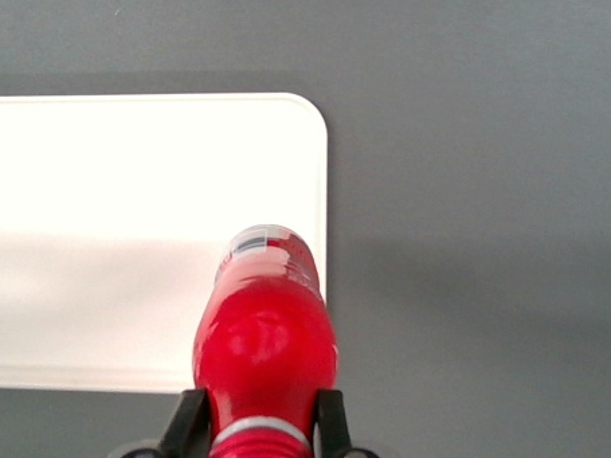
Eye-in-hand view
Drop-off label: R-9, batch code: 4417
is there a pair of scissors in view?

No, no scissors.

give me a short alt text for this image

A gripper holds a red bottle over the corner of a pale tray on a grey surface.

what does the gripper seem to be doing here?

It seems to be picking up or placing a red bottle at a pale tray.

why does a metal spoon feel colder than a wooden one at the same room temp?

Metal conducts heat away from your hand faster than wood does.

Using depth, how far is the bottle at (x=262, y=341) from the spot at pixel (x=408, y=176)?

12.1 in

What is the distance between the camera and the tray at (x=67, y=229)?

17.9 in

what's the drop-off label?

The drop-off label is R-9.

